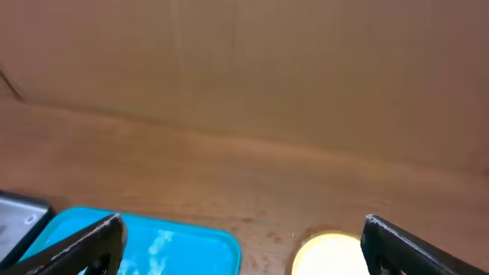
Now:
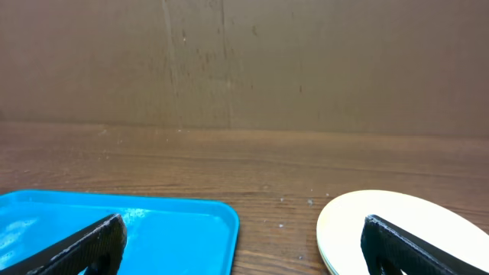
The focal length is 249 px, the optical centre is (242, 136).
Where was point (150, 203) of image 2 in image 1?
[175, 227]
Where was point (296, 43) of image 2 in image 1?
[301, 79]
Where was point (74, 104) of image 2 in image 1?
[92, 97]
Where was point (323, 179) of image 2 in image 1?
[306, 208]
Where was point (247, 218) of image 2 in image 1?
[245, 245]
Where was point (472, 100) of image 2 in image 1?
[446, 142]
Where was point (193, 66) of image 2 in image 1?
[204, 83]
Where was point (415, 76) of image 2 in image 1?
[402, 118]
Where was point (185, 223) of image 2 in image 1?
[201, 247]
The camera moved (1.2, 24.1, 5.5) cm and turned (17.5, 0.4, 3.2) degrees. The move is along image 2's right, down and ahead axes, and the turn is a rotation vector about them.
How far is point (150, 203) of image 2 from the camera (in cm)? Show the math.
Match in image 1: (175, 227)
Lens distortion: small
Corrected for the turn = (175, 227) rotated by (-17.5, -0.4, -3.2) degrees = (169, 333)
Shift in y = 333 − 203 = 130 px
Pixels from centre = 333 − 136 = 197 px
Depth = (focal length × move down − pixels from centre × move ahead) ÷ shift = (249 × 24.1 − 197 × 5.5) ÷ 130 = (6000.9 − 1083.5) ÷ 130 = 4917.4 ÷ 130 = 37.8 cm
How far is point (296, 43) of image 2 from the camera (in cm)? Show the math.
Match in image 1: (301, 79)
Lens distortion: small
Corrected for the turn = (301, 79) rotated by (-17.5, -0.4, -3.2) degrees = (297, 153)
Shift in y = 153 − 43 = 110 px
Pixels from centre = 153 − 136 = 17 px
Depth = (focal length × move down − pixels from centre × move ahead) ÷ shift = (249 × 24.1 − 17 × 5.5) ÷ 110 = (6000.9 − 93.5) ÷ 110 = 5907.4 ÷ 110 = 53.7 cm
